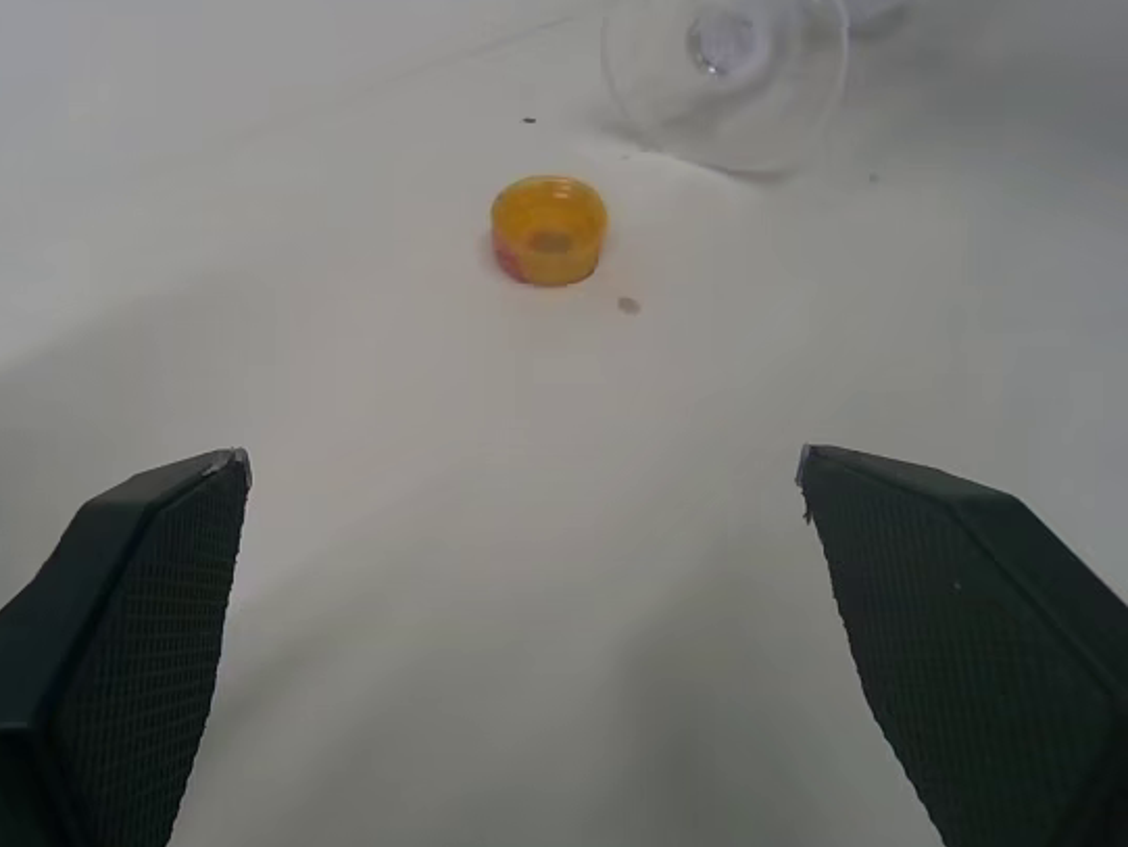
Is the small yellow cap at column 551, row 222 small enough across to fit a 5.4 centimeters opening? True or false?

True

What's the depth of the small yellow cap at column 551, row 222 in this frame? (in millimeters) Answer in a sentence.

In camera coordinates, the small yellow cap at column 551, row 222 has a depth of 211 millimeters.

